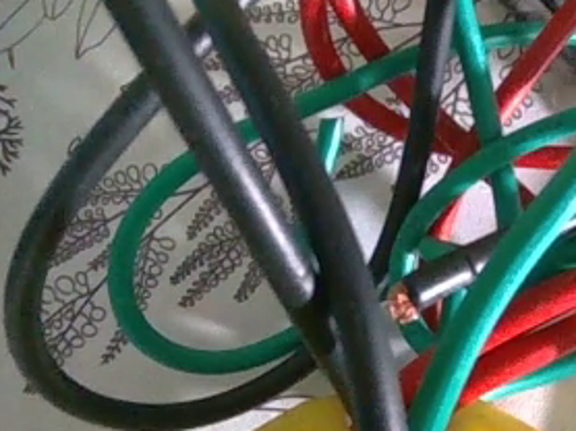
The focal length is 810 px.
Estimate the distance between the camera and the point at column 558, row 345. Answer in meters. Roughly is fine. 0.08
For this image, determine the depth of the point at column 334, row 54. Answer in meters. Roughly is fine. 0.10
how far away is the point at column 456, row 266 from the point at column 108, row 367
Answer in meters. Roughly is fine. 0.05
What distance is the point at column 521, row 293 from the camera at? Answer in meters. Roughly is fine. 0.08
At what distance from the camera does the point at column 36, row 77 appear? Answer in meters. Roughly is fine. 0.12
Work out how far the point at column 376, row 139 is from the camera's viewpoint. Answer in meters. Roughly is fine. 0.11
